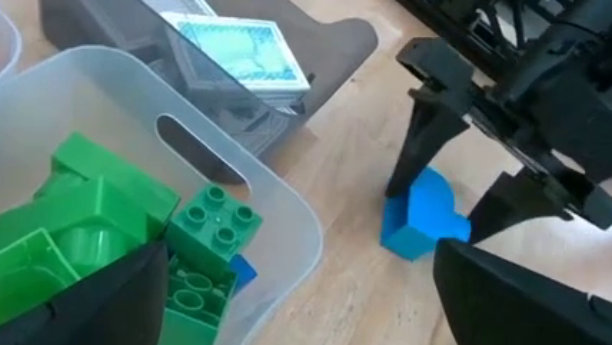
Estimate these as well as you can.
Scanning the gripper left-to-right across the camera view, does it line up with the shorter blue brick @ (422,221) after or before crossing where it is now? After
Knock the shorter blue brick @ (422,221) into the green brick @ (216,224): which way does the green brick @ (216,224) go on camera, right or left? Left
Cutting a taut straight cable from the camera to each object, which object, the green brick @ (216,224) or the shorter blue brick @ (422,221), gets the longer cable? The shorter blue brick
